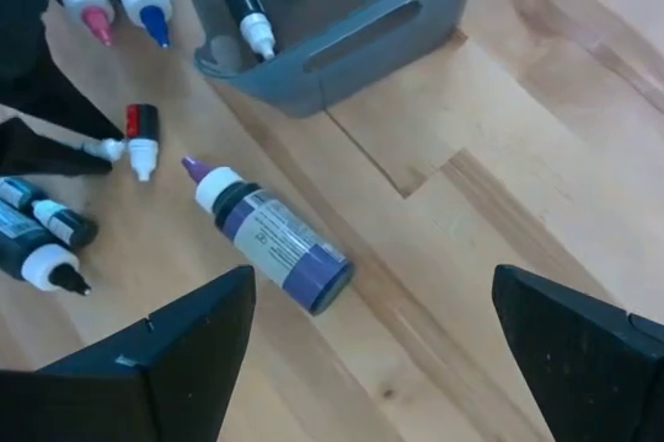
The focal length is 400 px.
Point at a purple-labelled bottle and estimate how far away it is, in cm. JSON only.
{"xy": [277, 241], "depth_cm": 20.7}
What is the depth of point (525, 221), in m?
0.211
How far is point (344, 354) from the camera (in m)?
0.227
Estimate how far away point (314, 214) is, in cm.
23.8
